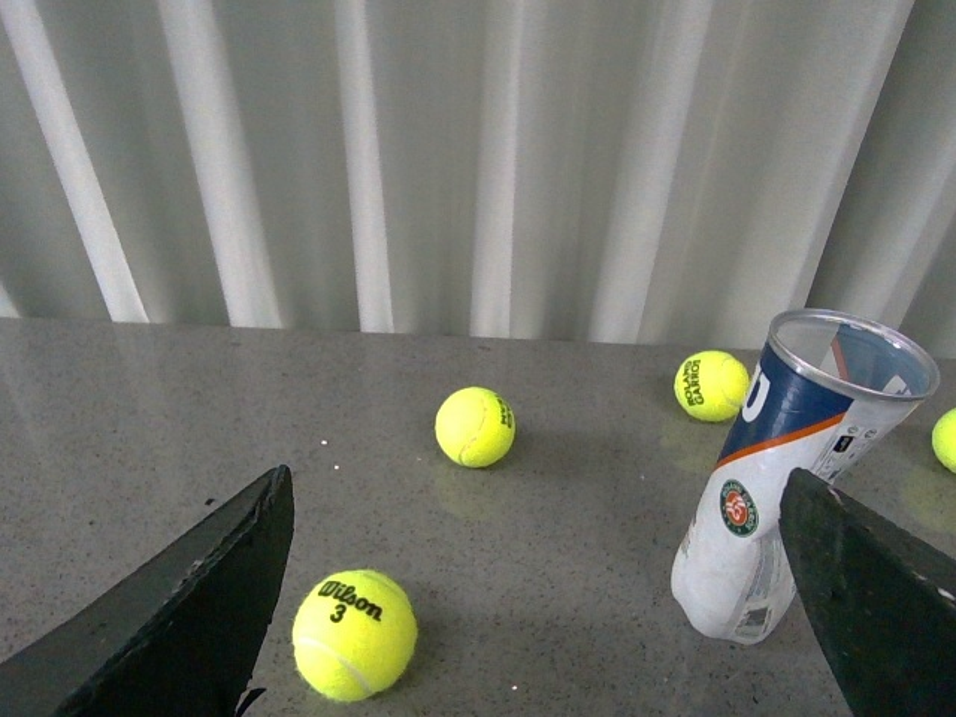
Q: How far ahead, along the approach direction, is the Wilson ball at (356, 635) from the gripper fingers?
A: 12.2 cm forward.
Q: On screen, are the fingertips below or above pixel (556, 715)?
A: In the image, the fingertips are above pixel (556, 715).
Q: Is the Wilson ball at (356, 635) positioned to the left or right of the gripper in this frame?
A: My answer: left.
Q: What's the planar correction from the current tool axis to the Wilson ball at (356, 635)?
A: Shift 7.2 cm left and 20.8 cm down.
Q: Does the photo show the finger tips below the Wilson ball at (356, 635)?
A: No.
